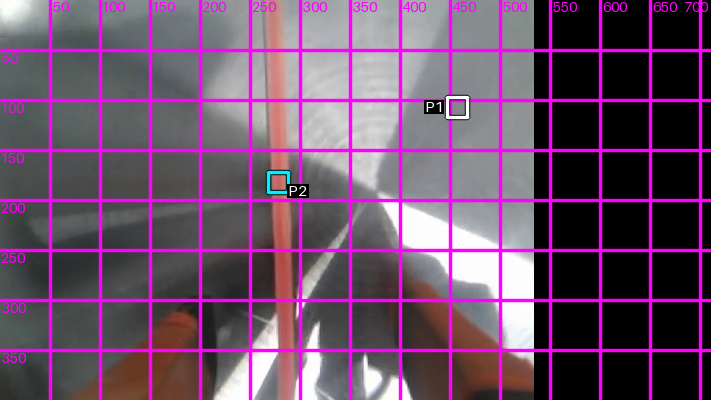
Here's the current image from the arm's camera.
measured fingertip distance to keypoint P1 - 7.7 cm
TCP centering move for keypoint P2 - left by 0.9 cm, up by 3.0 cm
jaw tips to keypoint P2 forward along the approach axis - 3.3 cm
